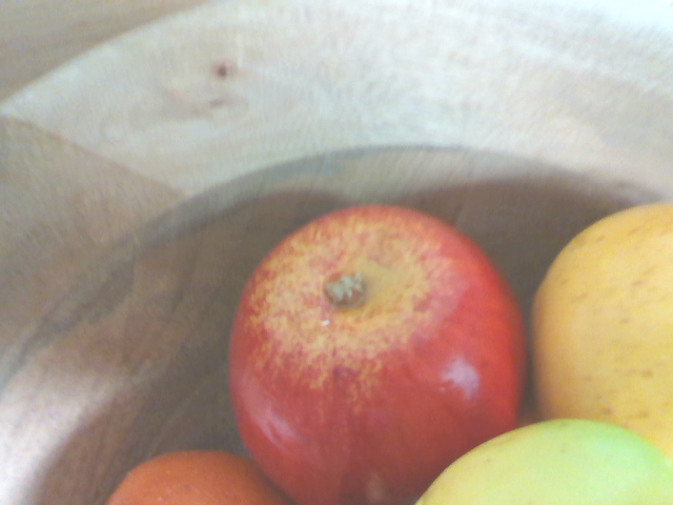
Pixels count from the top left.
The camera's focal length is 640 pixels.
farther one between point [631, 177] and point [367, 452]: Point [631, 177].
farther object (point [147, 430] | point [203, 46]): Point [147, 430].
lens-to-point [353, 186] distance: 18.0 cm.
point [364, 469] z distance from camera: 14.0 cm.
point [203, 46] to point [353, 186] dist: 5.7 cm.
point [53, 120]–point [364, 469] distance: 10.4 cm.
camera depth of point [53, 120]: 14.4 cm.
